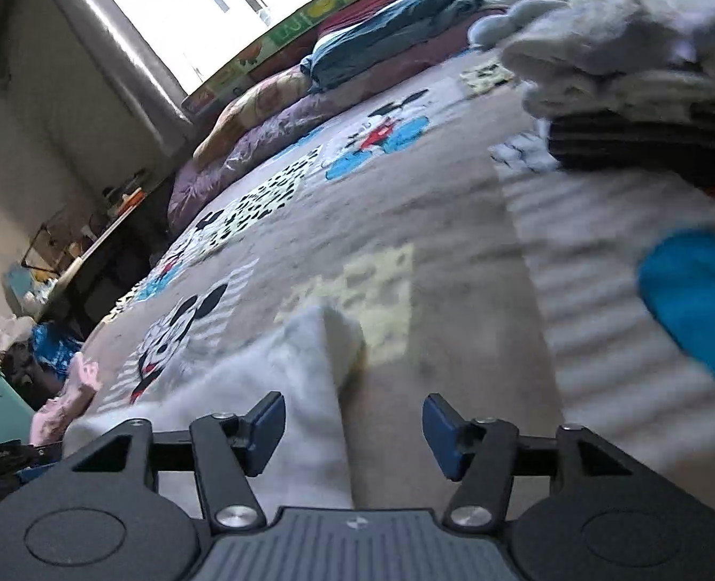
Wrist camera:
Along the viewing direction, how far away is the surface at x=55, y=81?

140.7 cm.

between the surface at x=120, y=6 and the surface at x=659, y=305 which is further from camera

The surface at x=120, y=6.

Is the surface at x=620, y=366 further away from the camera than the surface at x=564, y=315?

No.

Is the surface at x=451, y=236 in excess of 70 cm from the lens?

No.

